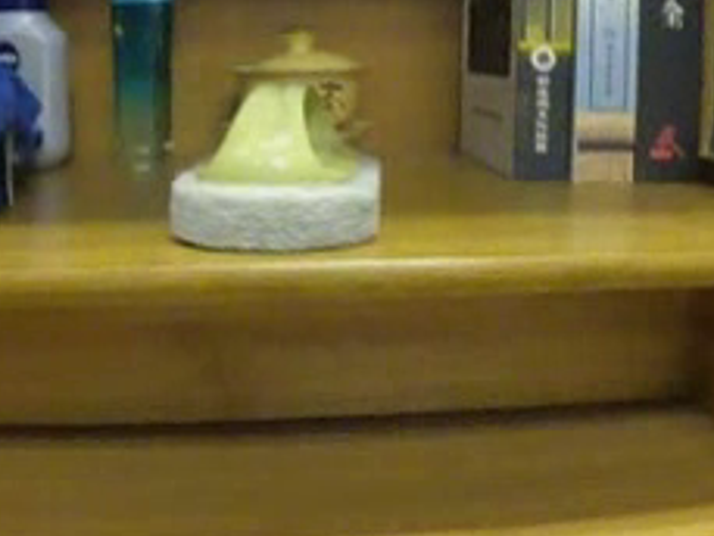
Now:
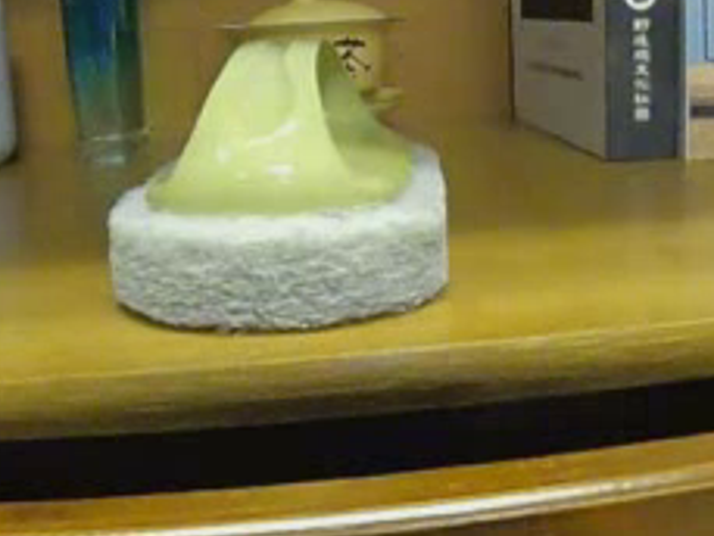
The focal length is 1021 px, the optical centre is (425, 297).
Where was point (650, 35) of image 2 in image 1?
[549, 89]
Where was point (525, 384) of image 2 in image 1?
[411, 286]
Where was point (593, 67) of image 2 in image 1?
[508, 111]
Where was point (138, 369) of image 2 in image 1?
[172, 272]
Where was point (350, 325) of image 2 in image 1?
[316, 250]
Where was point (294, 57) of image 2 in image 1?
[290, 94]
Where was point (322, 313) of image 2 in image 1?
[298, 242]
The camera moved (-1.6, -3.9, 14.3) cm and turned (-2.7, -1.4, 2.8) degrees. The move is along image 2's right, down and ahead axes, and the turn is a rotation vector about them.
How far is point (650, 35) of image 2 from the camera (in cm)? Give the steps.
Match in image 1: (549, 89)
Lens distortion: too large to triangulate
Estimated depth ~ 38.0 cm
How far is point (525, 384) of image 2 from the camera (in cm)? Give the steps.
Match in image 1: (411, 286)
Lens distortion: too large to triangulate
Estimated depth ~ 19.4 cm
